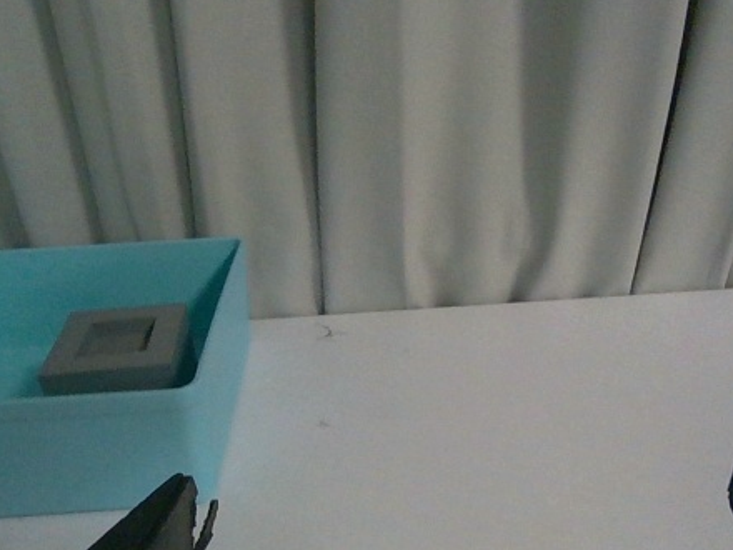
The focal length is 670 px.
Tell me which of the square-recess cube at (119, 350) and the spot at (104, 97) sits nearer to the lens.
The square-recess cube at (119, 350)
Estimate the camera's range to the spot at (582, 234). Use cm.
65.1 cm
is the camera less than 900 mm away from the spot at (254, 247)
Yes
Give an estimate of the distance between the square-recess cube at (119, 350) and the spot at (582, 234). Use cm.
43.6 cm
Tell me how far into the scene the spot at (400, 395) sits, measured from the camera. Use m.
0.551 m
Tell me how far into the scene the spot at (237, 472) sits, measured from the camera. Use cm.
47.7 cm
